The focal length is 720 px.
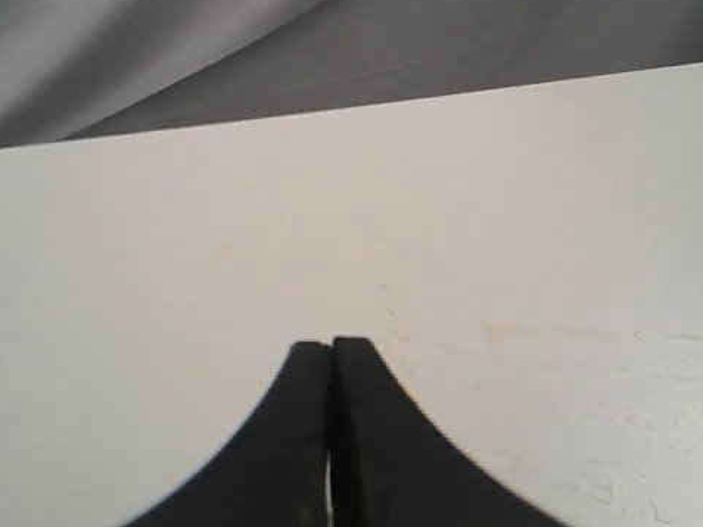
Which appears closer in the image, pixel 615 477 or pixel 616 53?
pixel 615 477

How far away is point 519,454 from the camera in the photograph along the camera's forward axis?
1.100 ft

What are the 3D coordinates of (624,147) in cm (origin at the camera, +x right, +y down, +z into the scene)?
(21.1, -9.0, 56.9)

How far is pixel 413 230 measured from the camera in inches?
19.50

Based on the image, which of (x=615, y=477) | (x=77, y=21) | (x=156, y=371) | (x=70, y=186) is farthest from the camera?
(x=77, y=21)

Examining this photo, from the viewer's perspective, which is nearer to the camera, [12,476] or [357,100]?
[12,476]

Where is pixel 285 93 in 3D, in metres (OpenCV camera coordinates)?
(-0.110, -0.282, 1.184)

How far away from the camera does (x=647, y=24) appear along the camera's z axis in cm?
119.7

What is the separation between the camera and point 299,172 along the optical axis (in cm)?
58.1

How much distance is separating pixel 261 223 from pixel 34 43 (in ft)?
2.453

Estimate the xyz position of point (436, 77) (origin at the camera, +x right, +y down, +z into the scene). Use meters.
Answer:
(0.143, -0.312, 1.208)

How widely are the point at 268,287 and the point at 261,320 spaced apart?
0.033 meters

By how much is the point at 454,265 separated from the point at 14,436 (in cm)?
26.6

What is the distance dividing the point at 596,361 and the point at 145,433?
230 mm

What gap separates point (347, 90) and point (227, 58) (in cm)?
20.4

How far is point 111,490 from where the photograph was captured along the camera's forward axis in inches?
13.23

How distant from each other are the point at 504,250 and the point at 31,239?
0.341 m

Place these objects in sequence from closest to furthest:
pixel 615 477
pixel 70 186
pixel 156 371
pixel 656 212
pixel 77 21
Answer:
1. pixel 615 477
2. pixel 156 371
3. pixel 656 212
4. pixel 70 186
5. pixel 77 21

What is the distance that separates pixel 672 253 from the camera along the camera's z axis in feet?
1.473

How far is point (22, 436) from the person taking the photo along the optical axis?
0.369 m

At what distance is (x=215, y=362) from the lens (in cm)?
40.1

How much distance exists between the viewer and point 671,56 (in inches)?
48.55
